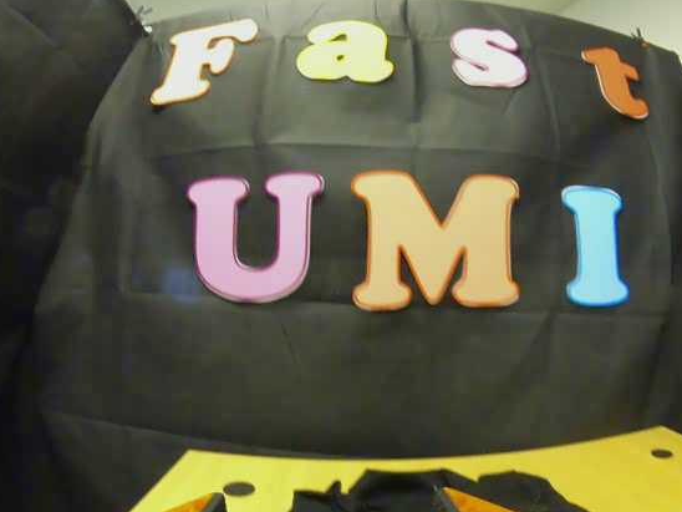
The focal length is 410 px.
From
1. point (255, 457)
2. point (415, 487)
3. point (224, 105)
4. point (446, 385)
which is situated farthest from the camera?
point (224, 105)

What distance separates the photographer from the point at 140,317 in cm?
78.0

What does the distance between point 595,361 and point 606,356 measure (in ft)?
0.11

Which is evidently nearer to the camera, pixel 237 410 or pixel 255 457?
pixel 255 457

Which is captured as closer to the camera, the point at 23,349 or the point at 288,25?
the point at 23,349

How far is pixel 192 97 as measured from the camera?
2.913ft

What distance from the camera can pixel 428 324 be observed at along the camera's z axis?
2.358 feet

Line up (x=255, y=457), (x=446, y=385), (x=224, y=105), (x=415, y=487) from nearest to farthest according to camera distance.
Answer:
(x=415, y=487) → (x=255, y=457) → (x=446, y=385) → (x=224, y=105)

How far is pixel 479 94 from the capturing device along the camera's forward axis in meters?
0.78

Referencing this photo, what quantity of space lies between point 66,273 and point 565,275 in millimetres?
1100

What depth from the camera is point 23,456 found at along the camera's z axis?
52.8 cm

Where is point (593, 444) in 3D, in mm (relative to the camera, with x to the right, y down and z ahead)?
(515, 403, 587)

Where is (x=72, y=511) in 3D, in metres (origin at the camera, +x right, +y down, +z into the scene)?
(-0.697, 0.707, 0.624)

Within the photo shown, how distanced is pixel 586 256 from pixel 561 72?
511 millimetres

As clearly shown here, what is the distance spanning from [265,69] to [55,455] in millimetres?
1197

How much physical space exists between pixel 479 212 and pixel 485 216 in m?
0.01

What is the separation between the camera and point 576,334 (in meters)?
0.70

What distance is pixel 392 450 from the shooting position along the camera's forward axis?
0.69 m

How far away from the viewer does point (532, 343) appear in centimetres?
70.3

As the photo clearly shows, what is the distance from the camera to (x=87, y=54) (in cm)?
73.9

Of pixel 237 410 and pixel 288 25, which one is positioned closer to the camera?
pixel 237 410

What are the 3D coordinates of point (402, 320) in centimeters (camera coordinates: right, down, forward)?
(11.6, 13.6, 72.4)

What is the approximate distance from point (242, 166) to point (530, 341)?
2.396 feet
